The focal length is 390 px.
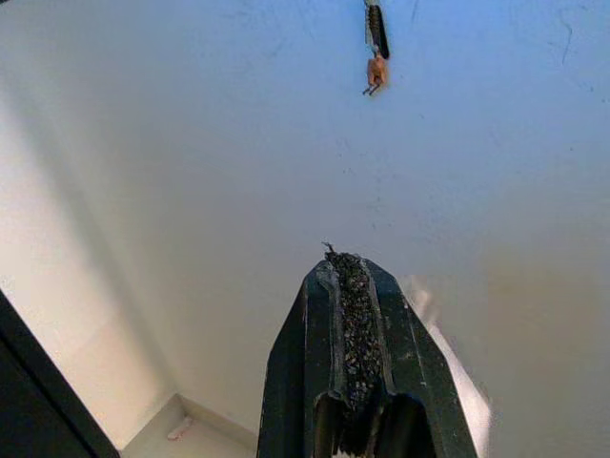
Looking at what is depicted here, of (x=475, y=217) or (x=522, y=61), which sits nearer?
(x=522, y=61)

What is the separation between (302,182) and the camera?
17.27 inches

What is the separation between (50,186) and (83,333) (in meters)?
0.33

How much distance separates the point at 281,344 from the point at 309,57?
1.099ft

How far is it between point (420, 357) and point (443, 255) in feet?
1.10

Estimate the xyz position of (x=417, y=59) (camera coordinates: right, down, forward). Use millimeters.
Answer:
(90, -135, 312)

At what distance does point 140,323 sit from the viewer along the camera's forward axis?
903 mm

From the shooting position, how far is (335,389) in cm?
6.7

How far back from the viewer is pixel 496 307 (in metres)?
0.39

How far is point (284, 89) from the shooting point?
0.39 m

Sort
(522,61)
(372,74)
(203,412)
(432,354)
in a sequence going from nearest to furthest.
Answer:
(432,354) < (522,61) < (372,74) < (203,412)

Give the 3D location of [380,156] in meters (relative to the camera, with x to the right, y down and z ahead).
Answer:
(0.072, -0.068, 0.373)

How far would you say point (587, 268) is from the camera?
32.3cm

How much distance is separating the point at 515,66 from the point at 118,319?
0.93 metres

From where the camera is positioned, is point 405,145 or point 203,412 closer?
point 405,145

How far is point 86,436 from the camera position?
35.23 inches

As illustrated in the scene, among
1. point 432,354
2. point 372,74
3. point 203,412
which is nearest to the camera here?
point 432,354

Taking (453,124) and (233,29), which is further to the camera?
(233,29)

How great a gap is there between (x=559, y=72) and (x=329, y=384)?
0.976 feet

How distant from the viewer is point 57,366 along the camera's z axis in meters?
0.84

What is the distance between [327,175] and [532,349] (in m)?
0.27

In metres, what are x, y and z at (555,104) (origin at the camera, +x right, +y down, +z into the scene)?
(0.180, -0.088, 0.280)

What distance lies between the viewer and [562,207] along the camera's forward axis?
1.017 ft
